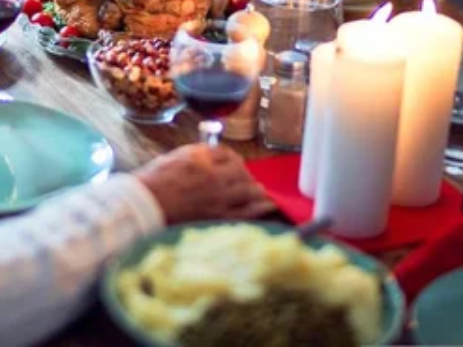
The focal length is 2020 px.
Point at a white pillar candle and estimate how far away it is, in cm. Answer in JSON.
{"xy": [358, 126], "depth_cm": 177.0}
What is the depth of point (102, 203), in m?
1.668
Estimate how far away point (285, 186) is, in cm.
187.8
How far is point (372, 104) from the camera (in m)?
1.763
